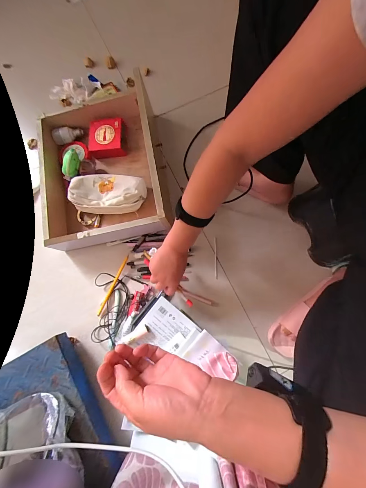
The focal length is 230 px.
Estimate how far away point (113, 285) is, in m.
0.591
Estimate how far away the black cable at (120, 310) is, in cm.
58.0
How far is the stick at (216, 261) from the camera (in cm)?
62.0
